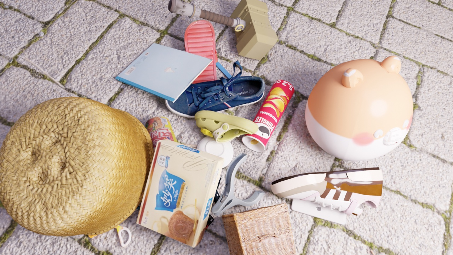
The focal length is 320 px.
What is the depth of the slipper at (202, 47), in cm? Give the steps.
Edges: (197, 20), (204, 82)
Real size across the view ≈ 19.4 cm
Size in the image = √((204 - 197)² + (82 - 20)²) = 62 px
Depth = focal length · real size / size in the image = 320 · 19.4 / 62 = 100.1 cm
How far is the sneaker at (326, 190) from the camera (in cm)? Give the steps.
Edges: (272, 192), (382, 182)
Real size across the view ≈ 28.6 cm
Size in the image = √((382 - 272)² + (192 - 182)²) = 110 px
Depth = focal length · real size / size in the image = 320 · 28.6 / 110 = 83.2 cm
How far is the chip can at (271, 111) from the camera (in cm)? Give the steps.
Edges: (286, 80), (251, 150)
Real size across the view ≈ 22.4 cm
Size in the image = √((286 - 251)² + (150 - 80)²) = 78 px
Depth = focal length · real size / size in the image = 320 · 22.4 / 78 = 91.9 cm
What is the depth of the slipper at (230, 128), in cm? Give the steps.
Edges: (194, 117), (257, 131)
Real size across the view ≈ 17.4 cm
Size in the image = √((257 - 194)² + (131 - 117)²) = 65 px
Depth = focal length · real size / size in the image = 320 · 17.4 / 65 = 85.7 cm
